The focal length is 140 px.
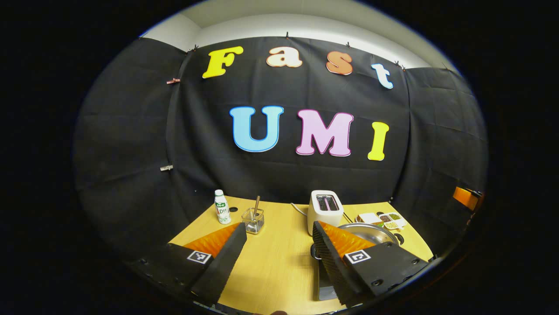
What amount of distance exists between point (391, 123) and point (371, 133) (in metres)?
0.220

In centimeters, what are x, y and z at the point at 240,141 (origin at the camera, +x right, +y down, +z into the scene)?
(-26.9, -13.9, 86.7)

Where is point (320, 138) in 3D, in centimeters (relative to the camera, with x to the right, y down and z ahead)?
(23.1, -15.7, 83.1)

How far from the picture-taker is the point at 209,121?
837 mm

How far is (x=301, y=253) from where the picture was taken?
0.429 metres

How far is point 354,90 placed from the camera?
0.741 meters

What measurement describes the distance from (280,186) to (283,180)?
0.049m

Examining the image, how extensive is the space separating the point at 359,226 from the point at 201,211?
3.505ft

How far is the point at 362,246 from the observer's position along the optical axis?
0.078 m

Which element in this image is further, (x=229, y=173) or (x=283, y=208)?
(x=229, y=173)

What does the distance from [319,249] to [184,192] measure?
43.82 inches

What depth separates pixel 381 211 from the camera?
64.9 centimetres

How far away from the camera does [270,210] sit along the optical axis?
75.4 centimetres

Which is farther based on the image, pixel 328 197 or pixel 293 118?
pixel 293 118

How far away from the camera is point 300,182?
2.986ft

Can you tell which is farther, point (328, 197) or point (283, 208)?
point (283, 208)

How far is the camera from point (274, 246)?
0.467m

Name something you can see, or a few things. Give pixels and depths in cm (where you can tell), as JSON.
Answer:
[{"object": "pot", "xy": [371, 232], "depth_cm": 41.5}, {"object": "white toaster", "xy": [325, 210], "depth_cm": 51.0}, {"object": "stick", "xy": [257, 204], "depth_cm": 61.9}, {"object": "cooktop", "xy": [323, 284]}, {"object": "small bottle", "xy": [222, 212], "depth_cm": 56.1}, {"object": "wooden table", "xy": [275, 262], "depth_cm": 37.7}]
